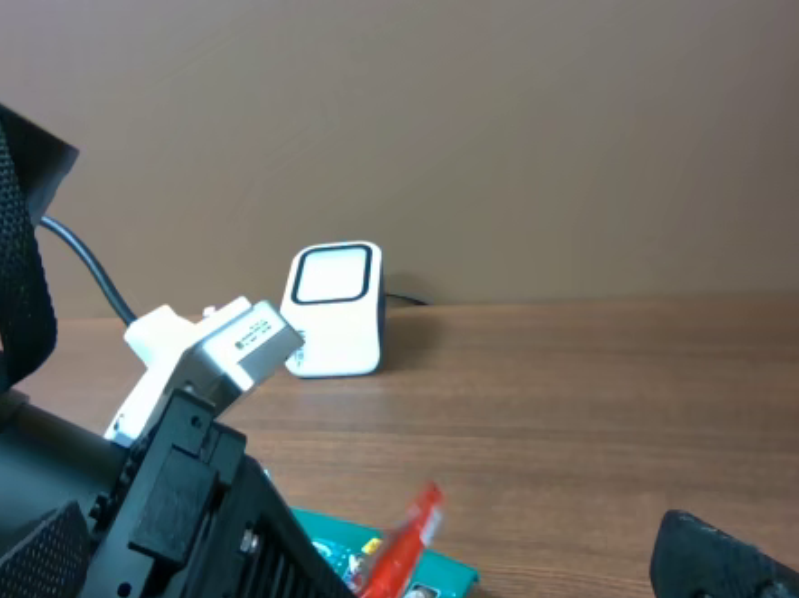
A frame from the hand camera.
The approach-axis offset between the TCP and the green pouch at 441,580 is 0.139 meters.
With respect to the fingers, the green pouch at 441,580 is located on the right.
